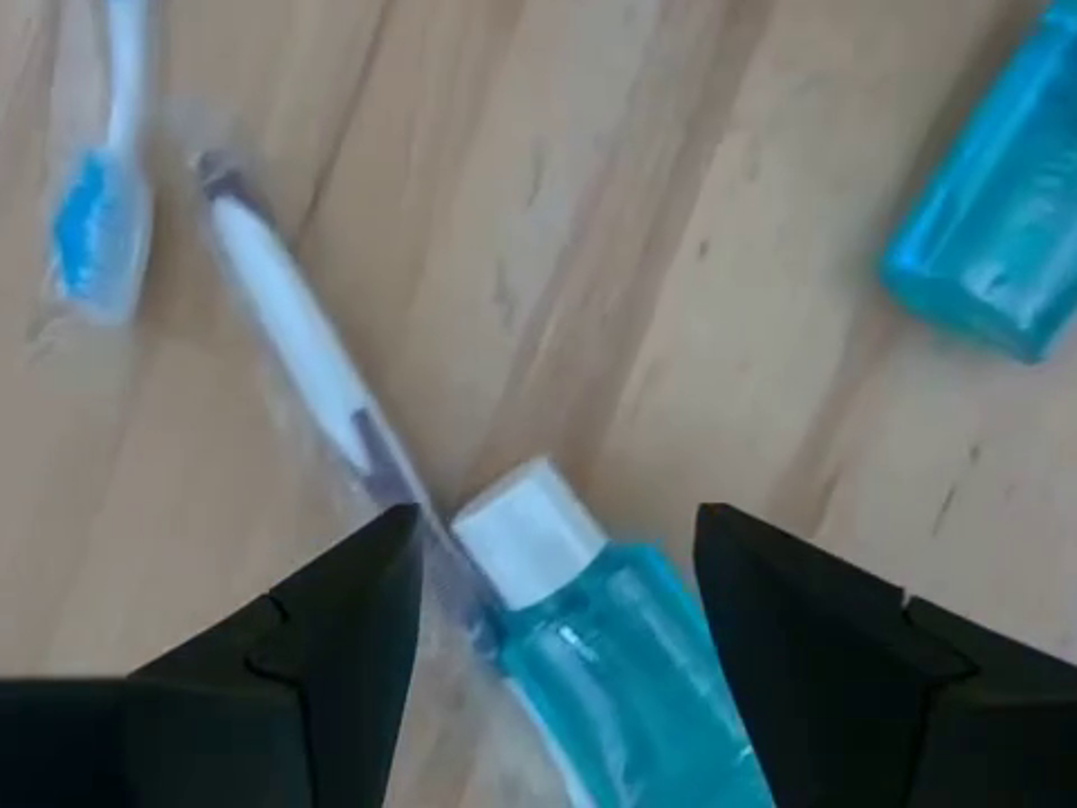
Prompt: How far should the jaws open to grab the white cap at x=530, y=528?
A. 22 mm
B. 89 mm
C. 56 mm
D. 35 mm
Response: A.

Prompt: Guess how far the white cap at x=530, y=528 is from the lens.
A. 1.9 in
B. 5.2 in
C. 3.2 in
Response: B.

